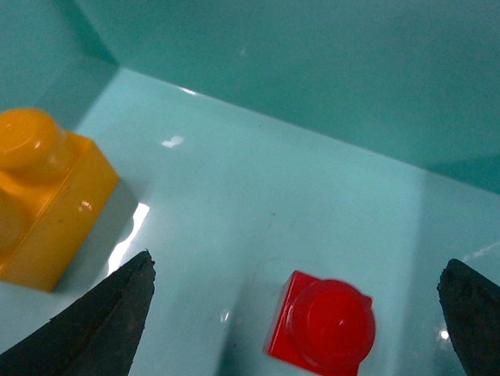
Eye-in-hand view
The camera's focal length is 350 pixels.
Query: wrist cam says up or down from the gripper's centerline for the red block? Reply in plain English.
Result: Down.
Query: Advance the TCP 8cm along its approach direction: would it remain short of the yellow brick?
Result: No
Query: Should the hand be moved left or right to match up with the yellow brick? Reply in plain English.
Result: Left, judging by the image.
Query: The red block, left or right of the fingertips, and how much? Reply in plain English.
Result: From here, 0.9cm right.
